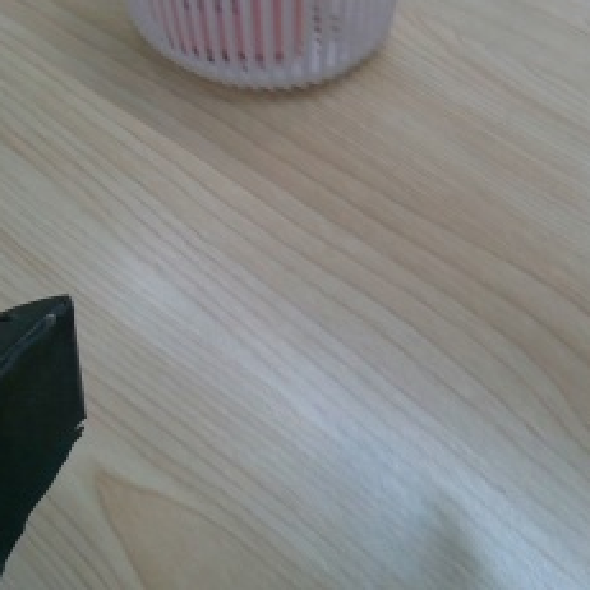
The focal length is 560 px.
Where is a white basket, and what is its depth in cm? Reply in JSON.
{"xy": [305, 26], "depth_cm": 20.3}
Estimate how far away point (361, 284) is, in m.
0.181
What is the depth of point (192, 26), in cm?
21.1
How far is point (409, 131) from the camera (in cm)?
21.9
